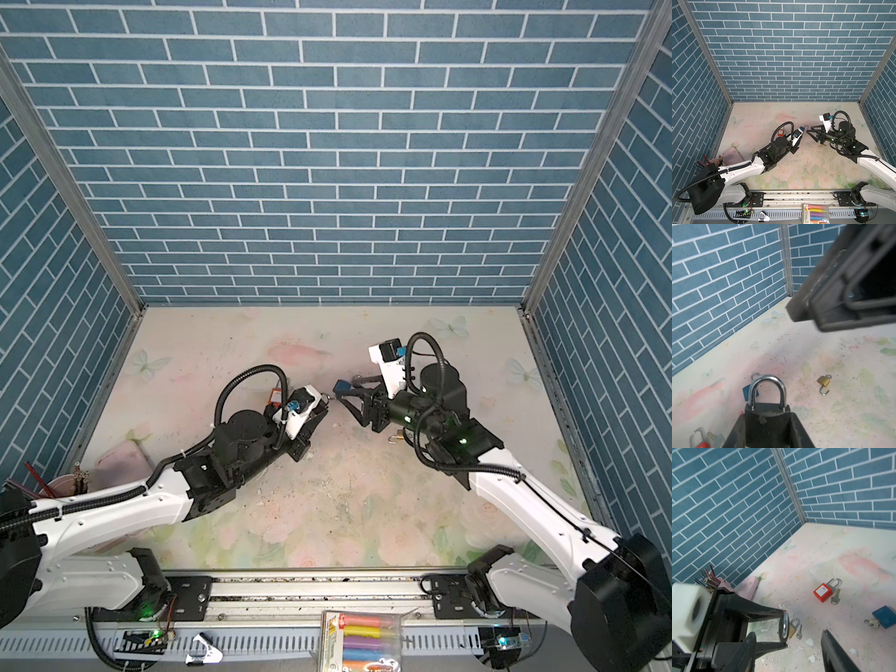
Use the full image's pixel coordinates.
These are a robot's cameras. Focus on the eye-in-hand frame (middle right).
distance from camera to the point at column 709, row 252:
441 millimetres
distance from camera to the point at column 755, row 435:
78 millimetres
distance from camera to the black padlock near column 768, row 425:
78 millimetres
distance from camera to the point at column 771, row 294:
731 millimetres
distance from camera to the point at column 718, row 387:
349 millimetres
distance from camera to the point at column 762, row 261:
624 millimetres
